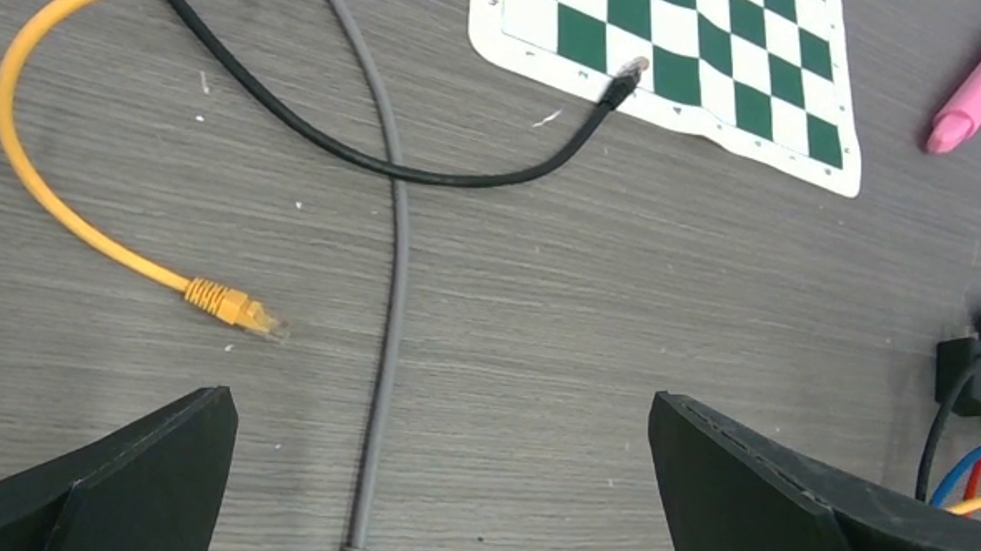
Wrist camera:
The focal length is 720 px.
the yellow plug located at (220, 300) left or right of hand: left
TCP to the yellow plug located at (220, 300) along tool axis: 107 mm
